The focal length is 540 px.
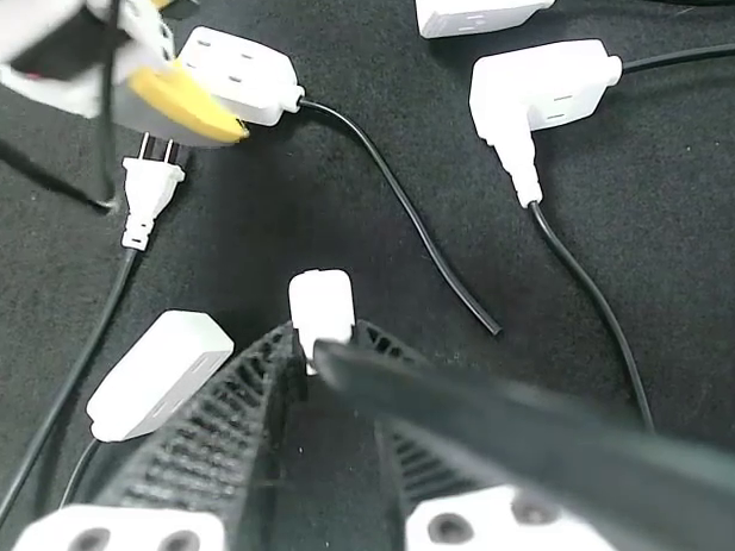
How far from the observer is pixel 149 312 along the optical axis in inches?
8.80

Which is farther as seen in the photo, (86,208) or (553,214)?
(86,208)

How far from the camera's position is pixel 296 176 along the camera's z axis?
0.23 metres

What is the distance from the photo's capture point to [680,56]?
217mm

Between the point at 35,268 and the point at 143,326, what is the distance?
6.1 cm

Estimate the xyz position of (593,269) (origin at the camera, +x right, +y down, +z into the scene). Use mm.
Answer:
(84, -2, 201)

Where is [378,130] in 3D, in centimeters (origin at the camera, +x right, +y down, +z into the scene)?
(0.5, -6.2, 23.0)

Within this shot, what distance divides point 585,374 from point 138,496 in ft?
0.51

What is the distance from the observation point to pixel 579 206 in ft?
0.68

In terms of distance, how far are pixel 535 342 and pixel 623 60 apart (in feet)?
0.40

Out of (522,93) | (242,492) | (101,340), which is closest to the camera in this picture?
(242,492)

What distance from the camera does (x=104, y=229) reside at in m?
0.24

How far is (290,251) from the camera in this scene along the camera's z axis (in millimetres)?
221

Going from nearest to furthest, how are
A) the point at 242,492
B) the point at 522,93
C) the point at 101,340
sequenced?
1. the point at 242,492
2. the point at 522,93
3. the point at 101,340

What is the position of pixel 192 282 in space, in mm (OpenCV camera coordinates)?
(-72, 3, 224)

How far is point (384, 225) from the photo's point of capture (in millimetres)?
218

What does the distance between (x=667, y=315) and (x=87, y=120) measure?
26.1 centimetres

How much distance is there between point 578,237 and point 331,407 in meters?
0.11

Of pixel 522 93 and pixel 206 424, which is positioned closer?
pixel 206 424

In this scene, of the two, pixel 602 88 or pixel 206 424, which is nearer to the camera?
pixel 206 424

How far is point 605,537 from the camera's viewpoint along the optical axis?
70 millimetres

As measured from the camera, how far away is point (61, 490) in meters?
0.21

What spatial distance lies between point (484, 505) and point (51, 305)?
21.6 cm
